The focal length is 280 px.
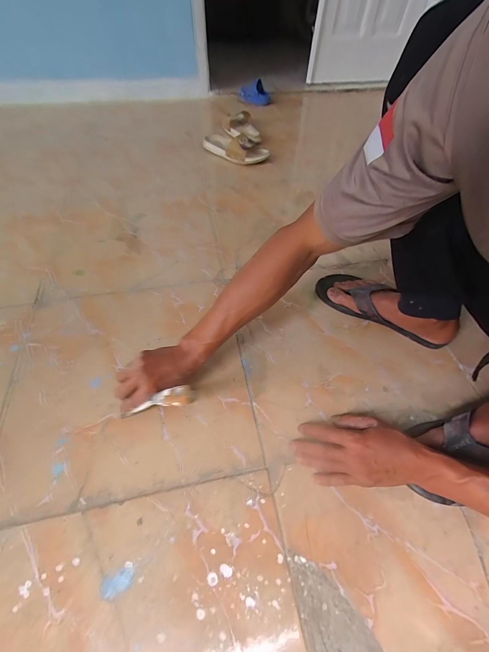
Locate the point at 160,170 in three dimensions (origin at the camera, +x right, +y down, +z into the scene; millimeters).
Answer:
(-291, -537, 950)

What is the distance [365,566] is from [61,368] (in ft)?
1.839

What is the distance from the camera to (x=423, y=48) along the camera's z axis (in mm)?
288

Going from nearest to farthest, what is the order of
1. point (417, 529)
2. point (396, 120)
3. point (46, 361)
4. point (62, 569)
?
point (396, 120) → point (62, 569) → point (417, 529) → point (46, 361)

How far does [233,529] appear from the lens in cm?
37.4

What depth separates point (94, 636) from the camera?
0.312 meters

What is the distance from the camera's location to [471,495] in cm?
33.1

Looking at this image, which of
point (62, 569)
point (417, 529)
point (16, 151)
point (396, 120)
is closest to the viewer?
point (396, 120)

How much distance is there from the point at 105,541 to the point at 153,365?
0.234m

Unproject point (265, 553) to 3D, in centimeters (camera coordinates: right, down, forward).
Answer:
(2.7, 29.7, 36.1)

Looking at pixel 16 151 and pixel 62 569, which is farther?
pixel 16 151

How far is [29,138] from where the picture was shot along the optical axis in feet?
3.280

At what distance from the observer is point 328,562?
0.356 metres

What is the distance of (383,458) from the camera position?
37.3 centimetres

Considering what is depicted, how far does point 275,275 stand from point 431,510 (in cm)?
40.4

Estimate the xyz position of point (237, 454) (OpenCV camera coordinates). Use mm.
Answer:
(-12, 200, 427)

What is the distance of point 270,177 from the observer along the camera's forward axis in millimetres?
922

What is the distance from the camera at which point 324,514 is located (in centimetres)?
38.8

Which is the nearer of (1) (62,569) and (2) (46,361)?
(1) (62,569)

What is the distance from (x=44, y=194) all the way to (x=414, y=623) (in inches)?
47.25

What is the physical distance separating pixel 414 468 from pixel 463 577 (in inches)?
5.68

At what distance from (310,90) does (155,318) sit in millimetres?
1494
